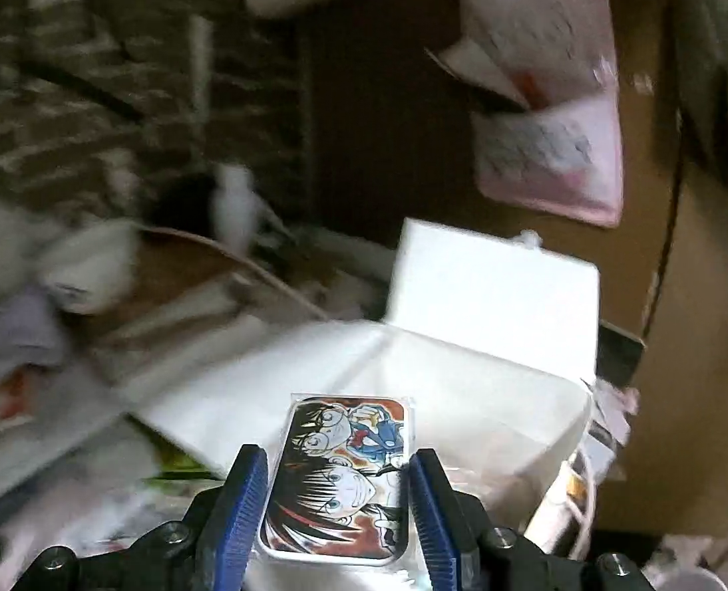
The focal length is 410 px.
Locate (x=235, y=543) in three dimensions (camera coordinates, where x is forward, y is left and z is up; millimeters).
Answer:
(74, 28, -54)

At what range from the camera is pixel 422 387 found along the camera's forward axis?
291 mm

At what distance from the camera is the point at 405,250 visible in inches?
10.59

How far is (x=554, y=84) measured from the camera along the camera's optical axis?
362mm

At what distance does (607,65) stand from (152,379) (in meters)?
0.52

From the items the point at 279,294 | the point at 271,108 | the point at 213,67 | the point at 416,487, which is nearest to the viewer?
the point at 416,487

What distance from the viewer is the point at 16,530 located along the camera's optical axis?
0.681ft

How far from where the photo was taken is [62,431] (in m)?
0.25

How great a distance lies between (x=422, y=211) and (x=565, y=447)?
439 mm

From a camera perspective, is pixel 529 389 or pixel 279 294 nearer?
pixel 529 389

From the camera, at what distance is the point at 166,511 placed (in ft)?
0.95

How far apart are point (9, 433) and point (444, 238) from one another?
0.37m

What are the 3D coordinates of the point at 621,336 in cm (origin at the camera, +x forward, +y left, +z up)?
(42.5, -31.4, -3.8)

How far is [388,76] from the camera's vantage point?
21.89 inches

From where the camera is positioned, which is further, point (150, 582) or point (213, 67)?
point (213, 67)

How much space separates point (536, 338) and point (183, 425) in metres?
0.22

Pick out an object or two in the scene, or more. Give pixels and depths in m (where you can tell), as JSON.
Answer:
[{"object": "flat rectangular card", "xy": [341, 482], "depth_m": 0.120}, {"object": "white box", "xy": [472, 366], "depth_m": 0.264}, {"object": "brick wall", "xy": [80, 34]}]

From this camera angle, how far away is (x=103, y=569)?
57mm
